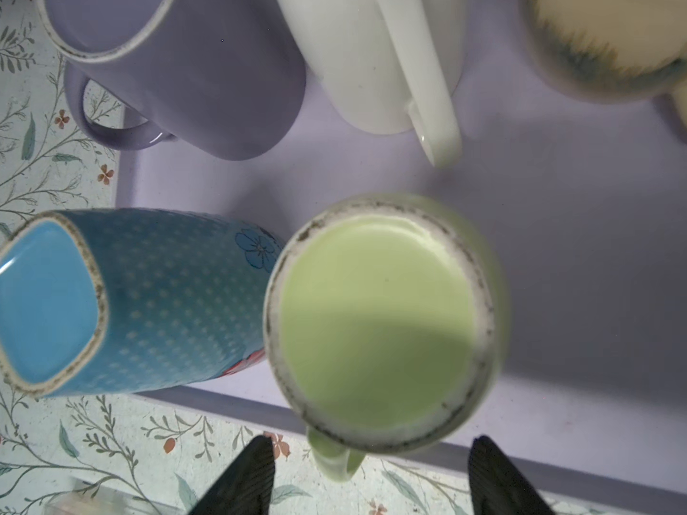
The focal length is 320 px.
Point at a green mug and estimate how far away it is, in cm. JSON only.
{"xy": [387, 301], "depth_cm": 7.8}
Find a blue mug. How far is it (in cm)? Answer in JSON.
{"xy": [122, 297], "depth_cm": 9.9}
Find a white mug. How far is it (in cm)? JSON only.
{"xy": [380, 42], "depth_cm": 11.5}
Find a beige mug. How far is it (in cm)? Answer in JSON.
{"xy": [616, 44], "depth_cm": 11.2}
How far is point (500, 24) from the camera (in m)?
0.170
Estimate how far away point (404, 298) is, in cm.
7.7
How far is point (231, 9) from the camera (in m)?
0.134
